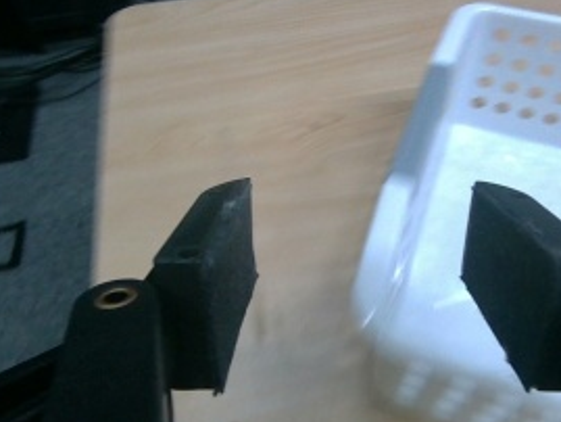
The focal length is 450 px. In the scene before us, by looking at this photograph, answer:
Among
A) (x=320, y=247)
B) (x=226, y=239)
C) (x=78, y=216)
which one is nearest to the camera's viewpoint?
(x=226, y=239)

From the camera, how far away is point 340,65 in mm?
356

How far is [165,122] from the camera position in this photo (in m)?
0.328

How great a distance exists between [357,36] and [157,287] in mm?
356

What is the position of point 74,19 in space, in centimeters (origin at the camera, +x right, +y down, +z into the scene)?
(-56.4, -52.6, 127.9)

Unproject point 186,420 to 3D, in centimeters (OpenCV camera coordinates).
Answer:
(-4.1, 9.2, 20.4)

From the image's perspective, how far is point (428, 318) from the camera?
0.727ft

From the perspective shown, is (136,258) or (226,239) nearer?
(226,239)

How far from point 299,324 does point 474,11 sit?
203mm

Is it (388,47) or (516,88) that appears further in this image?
(388,47)

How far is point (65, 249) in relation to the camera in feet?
3.395

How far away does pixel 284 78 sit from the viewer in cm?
35.1

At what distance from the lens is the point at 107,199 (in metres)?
0.286

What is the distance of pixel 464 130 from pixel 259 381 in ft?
0.689

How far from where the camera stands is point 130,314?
6.6 centimetres

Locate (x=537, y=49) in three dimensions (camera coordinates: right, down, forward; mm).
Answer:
(151, -95, 251)

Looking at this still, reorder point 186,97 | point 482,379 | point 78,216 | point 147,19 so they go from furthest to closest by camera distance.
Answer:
1. point 78,216
2. point 147,19
3. point 186,97
4. point 482,379

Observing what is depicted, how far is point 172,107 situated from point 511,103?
235 millimetres

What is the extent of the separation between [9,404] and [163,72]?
334mm

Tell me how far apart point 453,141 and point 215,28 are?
233 millimetres

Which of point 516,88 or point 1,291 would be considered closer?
point 516,88

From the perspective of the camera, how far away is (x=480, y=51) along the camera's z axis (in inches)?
10.49

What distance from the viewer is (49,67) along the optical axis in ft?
4.469
